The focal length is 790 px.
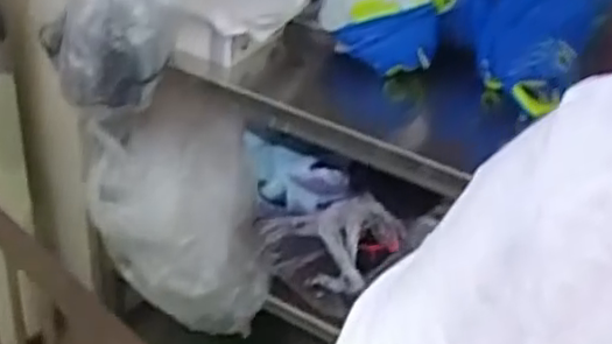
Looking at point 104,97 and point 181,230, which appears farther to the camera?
point 181,230

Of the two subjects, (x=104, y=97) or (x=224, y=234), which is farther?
(x=224, y=234)

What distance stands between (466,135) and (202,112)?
0.465 m

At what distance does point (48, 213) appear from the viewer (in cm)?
174.5

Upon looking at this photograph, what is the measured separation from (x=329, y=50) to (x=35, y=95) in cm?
60.3

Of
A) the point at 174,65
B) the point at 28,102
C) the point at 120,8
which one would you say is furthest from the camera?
the point at 28,102

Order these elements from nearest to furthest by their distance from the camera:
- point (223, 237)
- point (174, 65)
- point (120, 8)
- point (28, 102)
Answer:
point (120, 8)
point (174, 65)
point (223, 237)
point (28, 102)

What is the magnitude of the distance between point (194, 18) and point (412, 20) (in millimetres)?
345

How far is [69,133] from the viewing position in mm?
1649

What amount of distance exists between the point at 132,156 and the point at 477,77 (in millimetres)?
615

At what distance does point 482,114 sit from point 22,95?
0.876m

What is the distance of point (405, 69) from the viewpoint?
51.08 inches

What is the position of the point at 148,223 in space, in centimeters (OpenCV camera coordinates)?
(-26.8, 8.7, 134.6)

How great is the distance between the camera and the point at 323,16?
1319mm

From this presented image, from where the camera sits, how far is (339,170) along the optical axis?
1.355m

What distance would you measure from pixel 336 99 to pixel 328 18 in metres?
0.141

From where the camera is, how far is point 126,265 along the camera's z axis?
144.1 cm

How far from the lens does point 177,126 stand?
140.2cm

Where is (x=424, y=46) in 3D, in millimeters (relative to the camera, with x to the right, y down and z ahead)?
(194, -206, 1287)

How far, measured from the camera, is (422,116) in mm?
1344

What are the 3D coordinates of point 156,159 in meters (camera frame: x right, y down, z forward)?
(-0.269, -0.023, 1.422)

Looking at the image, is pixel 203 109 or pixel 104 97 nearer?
pixel 104 97

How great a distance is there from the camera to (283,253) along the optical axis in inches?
52.99
